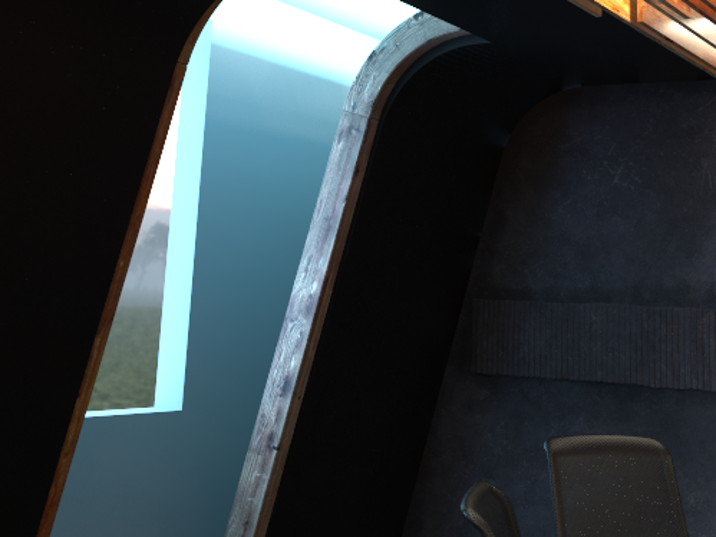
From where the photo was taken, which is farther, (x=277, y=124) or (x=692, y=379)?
(x=277, y=124)

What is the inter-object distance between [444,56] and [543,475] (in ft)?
8.85

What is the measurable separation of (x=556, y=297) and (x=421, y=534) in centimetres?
170

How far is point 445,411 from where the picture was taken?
831cm

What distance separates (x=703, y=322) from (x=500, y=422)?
1.43 meters

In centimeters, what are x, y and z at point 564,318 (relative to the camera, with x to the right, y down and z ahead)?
(125, 29, 789)

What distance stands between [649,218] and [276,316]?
2381mm

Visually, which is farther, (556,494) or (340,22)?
(340,22)

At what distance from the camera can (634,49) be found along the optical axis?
259 inches

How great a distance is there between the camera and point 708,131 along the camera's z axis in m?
7.47

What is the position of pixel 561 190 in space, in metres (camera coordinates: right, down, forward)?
(1.27, -0.48, 7.95)

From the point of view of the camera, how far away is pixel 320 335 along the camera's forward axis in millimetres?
6985

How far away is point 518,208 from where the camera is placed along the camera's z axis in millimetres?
8092

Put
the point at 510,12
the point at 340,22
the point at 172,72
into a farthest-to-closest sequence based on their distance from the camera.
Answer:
the point at 340,22 → the point at 510,12 → the point at 172,72

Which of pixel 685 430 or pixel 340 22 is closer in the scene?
pixel 685 430

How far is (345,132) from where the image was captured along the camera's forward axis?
6837 millimetres

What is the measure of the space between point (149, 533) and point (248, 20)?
9.76 feet

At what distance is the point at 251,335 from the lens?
7948mm

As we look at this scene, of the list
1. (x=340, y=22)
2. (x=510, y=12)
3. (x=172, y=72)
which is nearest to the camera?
(x=172, y=72)

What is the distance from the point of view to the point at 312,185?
8461mm

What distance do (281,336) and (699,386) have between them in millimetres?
2401

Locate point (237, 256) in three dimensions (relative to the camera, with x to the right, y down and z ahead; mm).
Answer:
(-727, -77, 7790)

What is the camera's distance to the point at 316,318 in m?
6.91
